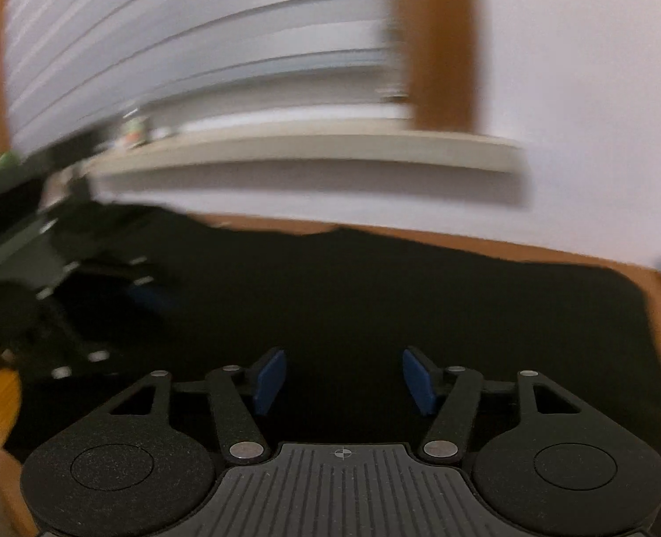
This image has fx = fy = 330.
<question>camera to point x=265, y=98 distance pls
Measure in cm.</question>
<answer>42.8cm</answer>
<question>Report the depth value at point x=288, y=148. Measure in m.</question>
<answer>0.326m</answer>
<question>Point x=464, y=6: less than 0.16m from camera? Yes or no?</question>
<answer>no</answer>
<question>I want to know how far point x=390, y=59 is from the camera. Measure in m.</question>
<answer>0.322m</answer>
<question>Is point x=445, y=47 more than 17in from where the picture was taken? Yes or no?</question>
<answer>no</answer>
